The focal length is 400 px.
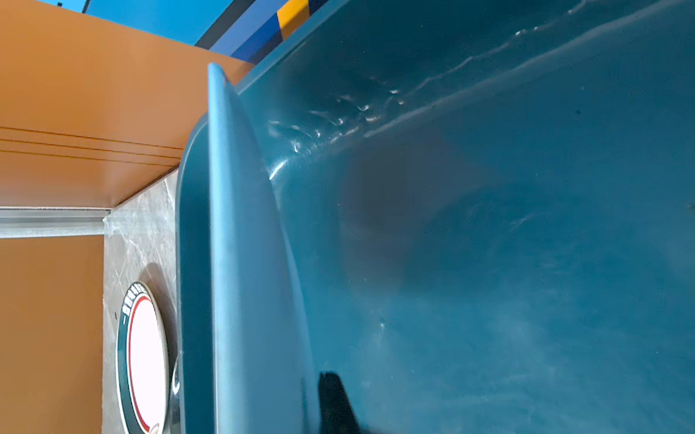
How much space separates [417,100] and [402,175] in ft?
0.116

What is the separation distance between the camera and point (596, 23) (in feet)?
0.478

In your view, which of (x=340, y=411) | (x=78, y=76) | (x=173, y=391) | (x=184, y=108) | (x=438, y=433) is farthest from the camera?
(x=173, y=391)

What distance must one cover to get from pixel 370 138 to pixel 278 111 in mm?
54

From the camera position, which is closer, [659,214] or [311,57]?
[659,214]

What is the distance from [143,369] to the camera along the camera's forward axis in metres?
0.487

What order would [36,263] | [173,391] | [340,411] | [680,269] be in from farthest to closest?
[36,263] → [173,391] → [680,269] → [340,411]

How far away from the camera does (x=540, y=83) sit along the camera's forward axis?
6.32 inches

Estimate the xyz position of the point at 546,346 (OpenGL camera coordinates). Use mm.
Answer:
(73, -44, -166)

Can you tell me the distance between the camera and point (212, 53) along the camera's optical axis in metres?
0.244

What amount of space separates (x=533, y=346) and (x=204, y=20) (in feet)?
0.719

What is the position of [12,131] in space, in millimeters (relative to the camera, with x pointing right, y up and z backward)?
(-304, 72, -316)

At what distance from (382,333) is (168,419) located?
0.346 metres

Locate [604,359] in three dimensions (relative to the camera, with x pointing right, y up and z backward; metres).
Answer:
(0.086, -0.044, -0.154)

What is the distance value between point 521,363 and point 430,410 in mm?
49

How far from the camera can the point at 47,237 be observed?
0.655 metres

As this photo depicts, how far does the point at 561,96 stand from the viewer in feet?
0.515

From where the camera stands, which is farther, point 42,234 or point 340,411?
point 42,234

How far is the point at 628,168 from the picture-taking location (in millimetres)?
146

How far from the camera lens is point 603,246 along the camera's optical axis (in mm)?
152

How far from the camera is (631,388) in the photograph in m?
0.149

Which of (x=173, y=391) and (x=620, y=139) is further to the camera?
(x=173, y=391)

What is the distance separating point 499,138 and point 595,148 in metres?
0.033
